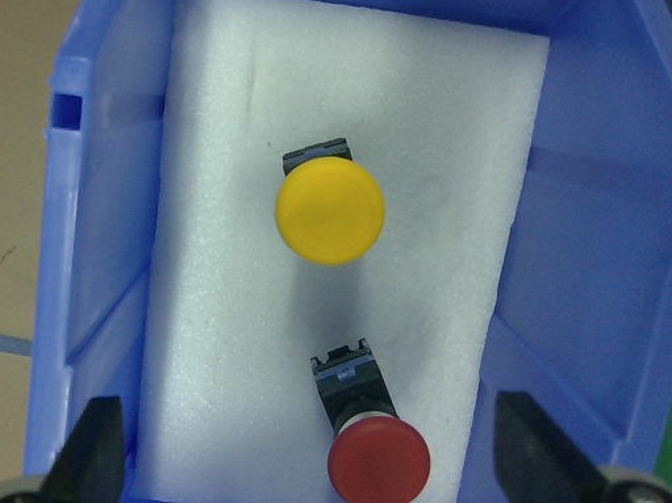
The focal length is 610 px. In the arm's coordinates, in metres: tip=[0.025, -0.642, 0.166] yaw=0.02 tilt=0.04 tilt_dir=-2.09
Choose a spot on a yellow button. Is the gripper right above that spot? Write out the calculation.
Yellow button: pixel (329, 201)
Spot straight below the gripper: (289, 278)
Gap right in the image: about 0.012 m
Gap up in the image: about 0.047 m
Image right, in the arm's axes = (cos(yaw), sin(yaw)) = (cos(0.02), sin(0.02)) = (1.000, 0.020)
Image up, in the arm's axes = (-sin(yaw), cos(yaw)) = (-0.020, 1.000)
Move = gap right * image right + gap up * image up = 0.012 * (1.000, 0.020) + 0.047 * (-0.020, 1.000) = (0.011, 0.047) m
New position = tip + move = (0.025, -0.642) + (0.011, 0.047) = (0.036, -0.595) m
Distance to move = sqrt(0.011^2 + 0.047^2) = 0.048 m
Lined up (within 0.02 m)? 0.048 >= 0.02, so no
